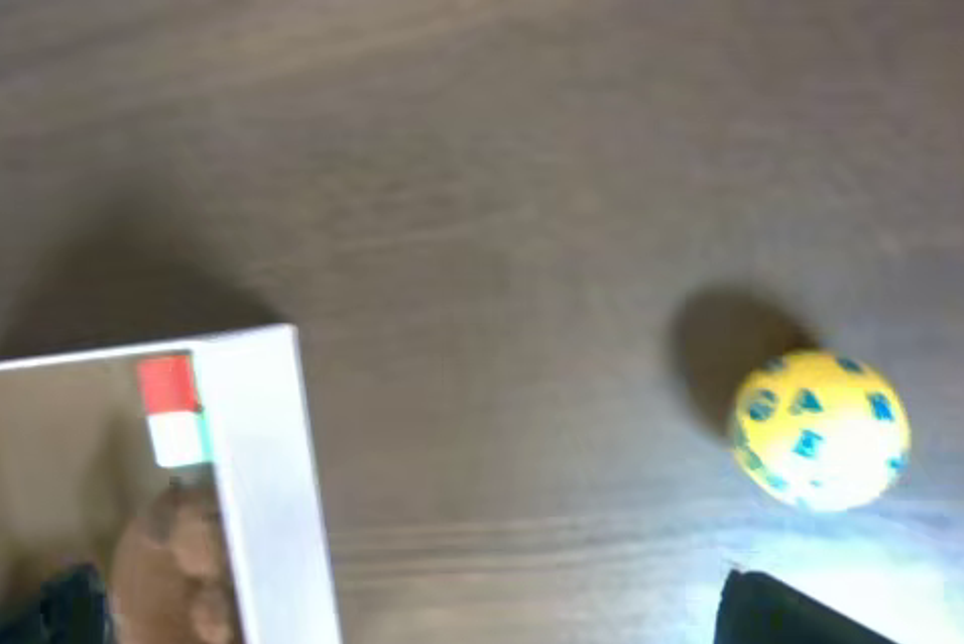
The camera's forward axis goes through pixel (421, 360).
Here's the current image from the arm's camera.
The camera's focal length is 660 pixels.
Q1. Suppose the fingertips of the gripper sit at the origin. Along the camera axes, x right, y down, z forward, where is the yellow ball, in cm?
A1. (15.7, -1.3, 16.1)

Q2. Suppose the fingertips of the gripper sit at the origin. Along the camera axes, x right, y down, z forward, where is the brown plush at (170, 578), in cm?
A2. (-11.2, 6.2, 19.7)

